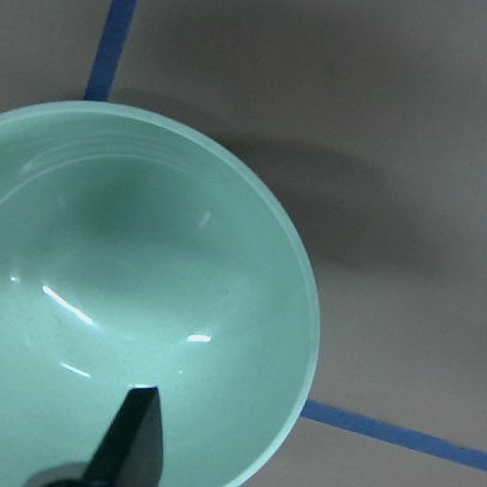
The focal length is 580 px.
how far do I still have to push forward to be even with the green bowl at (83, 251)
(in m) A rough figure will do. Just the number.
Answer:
0.08
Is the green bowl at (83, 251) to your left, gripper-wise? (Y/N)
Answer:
Y
